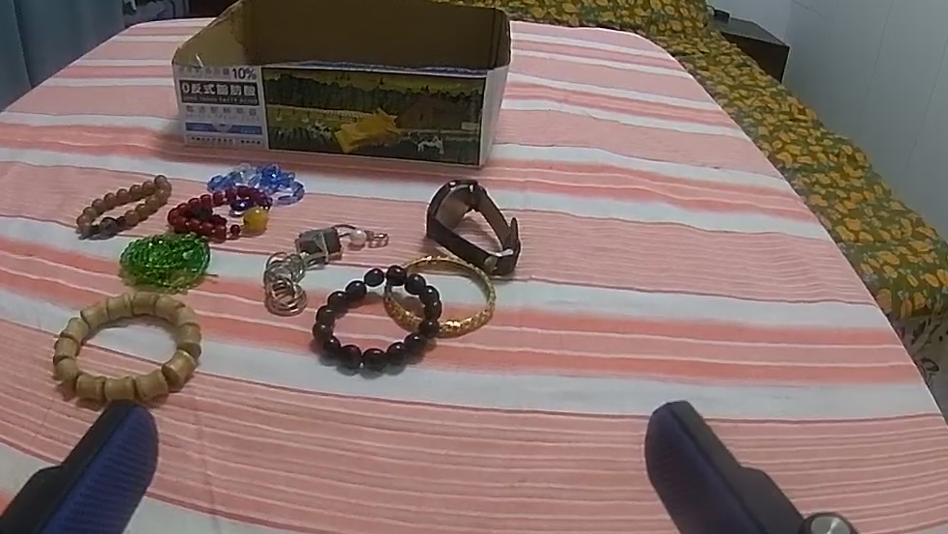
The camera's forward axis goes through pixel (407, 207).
Suppose the camera sits at the origin with axes x right, y down, z forward. Where, in millimetres, is the black watch?
Answer:
43, -20, 408
